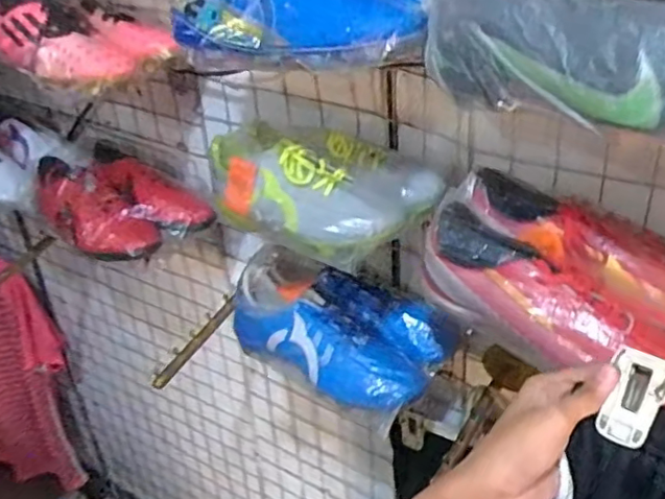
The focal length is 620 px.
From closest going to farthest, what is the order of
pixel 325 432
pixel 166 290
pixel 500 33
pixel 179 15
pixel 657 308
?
1. pixel 500 33
2. pixel 657 308
3. pixel 179 15
4. pixel 325 432
5. pixel 166 290

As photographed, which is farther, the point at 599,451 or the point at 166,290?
the point at 166,290

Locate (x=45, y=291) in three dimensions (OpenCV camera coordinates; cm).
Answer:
(-61.0, 9.2, 145.3)

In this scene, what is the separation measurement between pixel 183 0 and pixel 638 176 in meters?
0.467

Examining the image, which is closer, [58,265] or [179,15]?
[179,15]

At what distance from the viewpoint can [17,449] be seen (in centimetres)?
175.1

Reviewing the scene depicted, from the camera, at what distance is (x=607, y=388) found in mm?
391

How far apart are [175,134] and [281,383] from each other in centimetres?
45.6

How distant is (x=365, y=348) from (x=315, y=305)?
82 millimetres

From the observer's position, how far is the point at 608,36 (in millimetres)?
393

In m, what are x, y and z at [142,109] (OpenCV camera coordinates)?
(-0.292, -0.220, 1.034)

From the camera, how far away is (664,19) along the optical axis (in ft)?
1.231

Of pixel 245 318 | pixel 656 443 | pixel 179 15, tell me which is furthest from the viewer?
pixel 245 318

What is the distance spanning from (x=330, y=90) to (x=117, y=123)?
0.441 m

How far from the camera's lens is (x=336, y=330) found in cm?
72.4

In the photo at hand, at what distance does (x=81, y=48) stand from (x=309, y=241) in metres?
0.410

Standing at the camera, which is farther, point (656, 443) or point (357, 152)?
point (357, 152)

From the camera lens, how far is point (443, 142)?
0.694m

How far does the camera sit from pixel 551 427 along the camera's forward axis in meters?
0.367

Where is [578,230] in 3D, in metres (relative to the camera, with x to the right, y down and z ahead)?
(0.224, -0.018, 0.541)

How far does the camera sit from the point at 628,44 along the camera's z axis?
0.384 meters

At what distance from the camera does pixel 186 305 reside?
3.952 ft

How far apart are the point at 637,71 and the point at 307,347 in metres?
0.463
